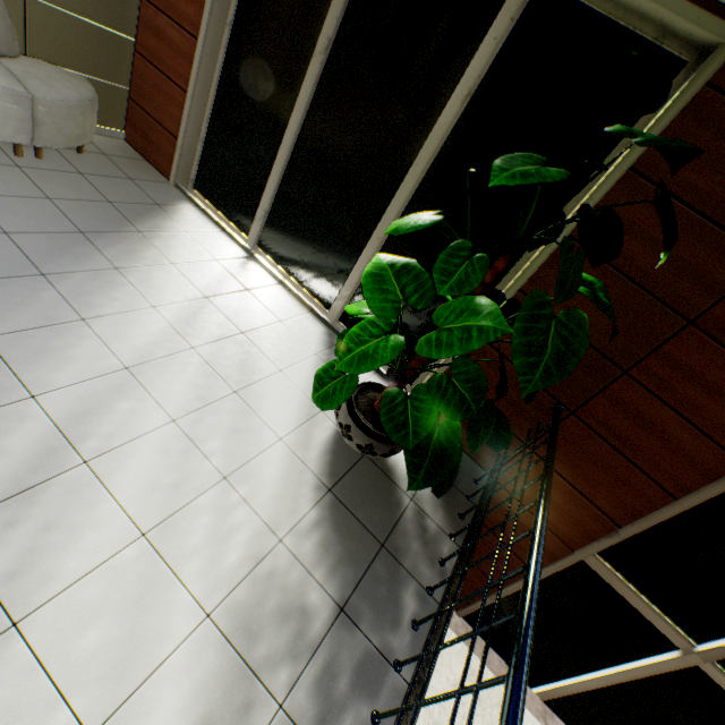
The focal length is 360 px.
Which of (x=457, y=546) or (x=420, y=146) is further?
(x=420, y=146)

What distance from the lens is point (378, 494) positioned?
270 centimetres

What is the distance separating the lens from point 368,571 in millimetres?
2242

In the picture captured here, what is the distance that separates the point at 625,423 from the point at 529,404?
2.26 ft

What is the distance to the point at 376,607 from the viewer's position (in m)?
2.11

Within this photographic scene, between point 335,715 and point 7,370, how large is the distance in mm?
2462

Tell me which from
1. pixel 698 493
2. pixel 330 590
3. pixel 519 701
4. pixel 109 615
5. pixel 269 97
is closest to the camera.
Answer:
pixel 519 701

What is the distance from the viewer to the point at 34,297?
2428 millimetres

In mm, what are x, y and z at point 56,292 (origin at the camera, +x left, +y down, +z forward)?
(2145, -488, 2537)

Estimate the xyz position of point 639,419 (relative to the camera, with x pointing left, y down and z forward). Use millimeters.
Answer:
(-2116, 437, 2770)

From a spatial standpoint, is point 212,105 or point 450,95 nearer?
point 450,95

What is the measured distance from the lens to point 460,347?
1.56 metres

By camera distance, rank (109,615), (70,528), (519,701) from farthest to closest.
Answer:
(70,528) → (109,615) → (519,701)

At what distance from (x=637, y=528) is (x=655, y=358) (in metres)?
1.46

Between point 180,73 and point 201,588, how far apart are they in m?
4.91

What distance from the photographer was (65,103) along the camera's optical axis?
3.38 meters

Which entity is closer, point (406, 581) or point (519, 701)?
point (519, 701)

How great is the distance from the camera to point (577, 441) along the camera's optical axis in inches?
120

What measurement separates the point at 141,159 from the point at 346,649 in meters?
5.56

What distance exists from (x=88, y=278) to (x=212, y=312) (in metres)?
0.90

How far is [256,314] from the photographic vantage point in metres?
3.50

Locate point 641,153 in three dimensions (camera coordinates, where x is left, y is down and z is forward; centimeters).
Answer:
(-178, -133, 230)

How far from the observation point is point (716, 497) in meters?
2.82
